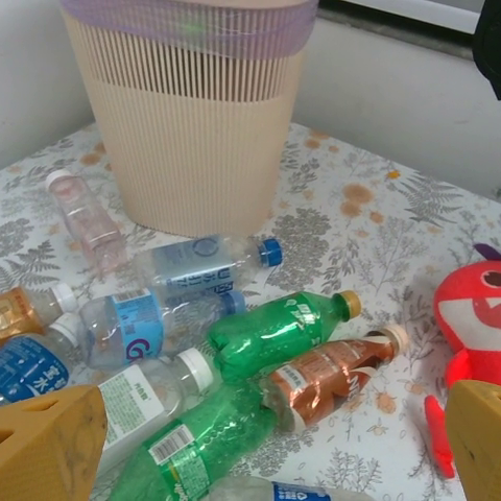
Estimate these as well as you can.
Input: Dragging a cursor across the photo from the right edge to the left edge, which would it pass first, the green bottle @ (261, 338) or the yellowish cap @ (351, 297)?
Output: the yellowish cap
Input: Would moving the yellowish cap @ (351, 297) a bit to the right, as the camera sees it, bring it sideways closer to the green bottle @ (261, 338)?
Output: no
